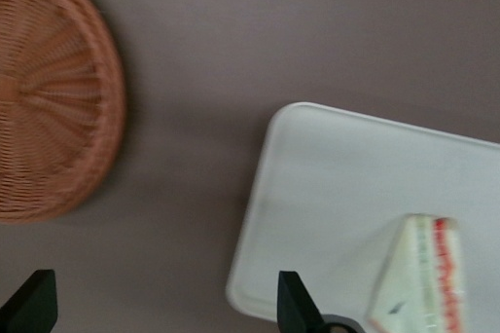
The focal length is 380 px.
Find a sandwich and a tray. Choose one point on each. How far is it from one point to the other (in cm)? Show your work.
Sandwich: pixel (424, 282), depth ≈ 37.9 cm
Tray: pixel (342, 180), depth ≈ 40.6 cm
Gap in the image plane ≈ 12.5 cm
Depth gap = 40.6 - 37.9 = 2.7 cm
Straight-line distance = √(gap in the image plane² + depth gap²) = √(12.5² + 2.7²) = 12.8 cm
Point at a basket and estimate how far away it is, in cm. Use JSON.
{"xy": [1, 78], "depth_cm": 42.1}
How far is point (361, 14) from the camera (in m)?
0.363
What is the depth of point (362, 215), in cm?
41.3
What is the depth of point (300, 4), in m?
0.369
